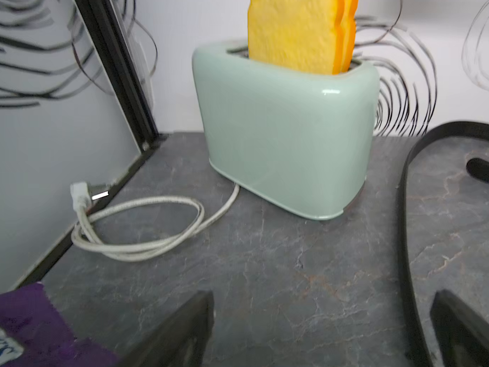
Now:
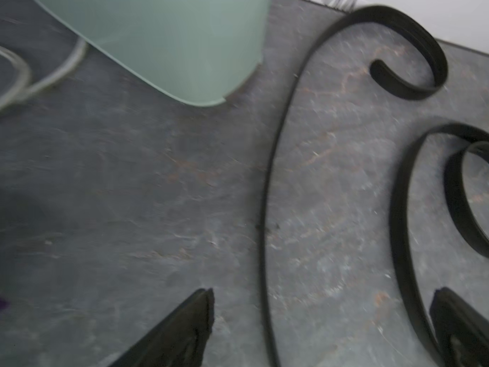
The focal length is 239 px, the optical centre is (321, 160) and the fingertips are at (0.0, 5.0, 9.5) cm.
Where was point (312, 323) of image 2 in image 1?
out of view
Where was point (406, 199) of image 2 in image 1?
out of view
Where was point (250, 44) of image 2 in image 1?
[360, 163]
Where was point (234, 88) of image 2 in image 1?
[351, 200]
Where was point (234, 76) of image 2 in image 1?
[349, 190]
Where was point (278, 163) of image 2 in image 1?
[411, 270]
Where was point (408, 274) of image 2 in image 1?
out of view
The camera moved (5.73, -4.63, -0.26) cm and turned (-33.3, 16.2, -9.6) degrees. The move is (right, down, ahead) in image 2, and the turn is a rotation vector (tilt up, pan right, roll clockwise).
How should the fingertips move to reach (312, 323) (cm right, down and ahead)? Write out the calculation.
Match in image 1: out of view, so can't triangulate
Depth ≈ 24.2 cm
Right of the camera ≈ -0.9 cm
Down from the camera ≈ 15.5 cm
Offset = (right, down, depth) − fingertips = (-0.9, 15.5, 24.2) − (0.0, 5.0, 9.5) = (-0.9, 10.5, 14.7) cm
Is that point where the fingertips would close? no
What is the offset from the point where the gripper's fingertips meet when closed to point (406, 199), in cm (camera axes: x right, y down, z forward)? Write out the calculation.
Match in image 1: out of view, so can't triangulate
Depth ≈ 30.4 cm
Right of the camera ≈ 10.8 cm
Down from the camera ≈ 4.6 cm
Offset = (right, down, depth) − fingertips = (10.8, 4.6, 30.4) − (0.0, 5.0, 9.5) = (10.8, -0.4, 20.9) cm
Is that point where the fingertips would close? no
